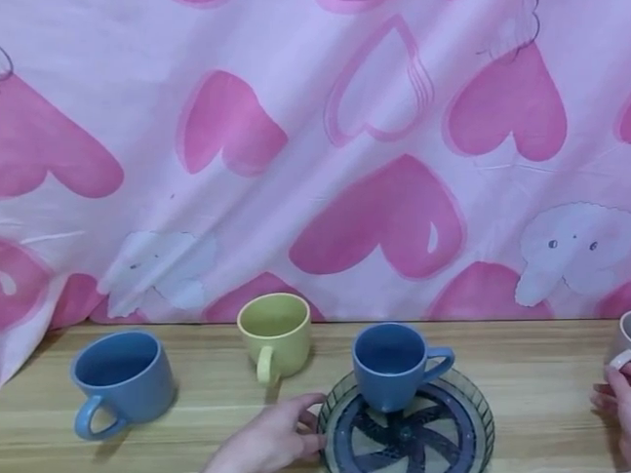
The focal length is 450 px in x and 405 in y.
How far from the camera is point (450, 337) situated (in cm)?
67.4

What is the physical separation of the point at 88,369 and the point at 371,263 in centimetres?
36.4

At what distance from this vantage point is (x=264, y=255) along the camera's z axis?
655mm

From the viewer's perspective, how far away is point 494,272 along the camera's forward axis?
64.7 centimetres

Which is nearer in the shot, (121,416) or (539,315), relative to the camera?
(121,416)

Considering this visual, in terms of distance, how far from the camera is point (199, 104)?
565 mm

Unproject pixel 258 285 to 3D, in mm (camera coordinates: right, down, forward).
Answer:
(-81, 81, 708)

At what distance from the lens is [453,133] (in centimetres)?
55.3

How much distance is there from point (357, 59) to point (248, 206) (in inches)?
9.44

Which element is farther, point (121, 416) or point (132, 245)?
point (132, 245)

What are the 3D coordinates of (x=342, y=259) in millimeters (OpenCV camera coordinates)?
(40, 38, 673)

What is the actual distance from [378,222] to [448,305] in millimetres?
191

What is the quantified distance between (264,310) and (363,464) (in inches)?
9.43

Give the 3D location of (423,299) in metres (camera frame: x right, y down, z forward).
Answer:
(0.164, 0.108, 0.682)

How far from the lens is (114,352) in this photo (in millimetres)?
578

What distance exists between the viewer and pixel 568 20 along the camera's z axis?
0.471 metres

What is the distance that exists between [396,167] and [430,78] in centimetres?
13.4

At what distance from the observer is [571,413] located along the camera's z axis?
0.566 metres

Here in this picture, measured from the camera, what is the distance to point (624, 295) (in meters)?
0.642

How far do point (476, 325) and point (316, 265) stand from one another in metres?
0.275
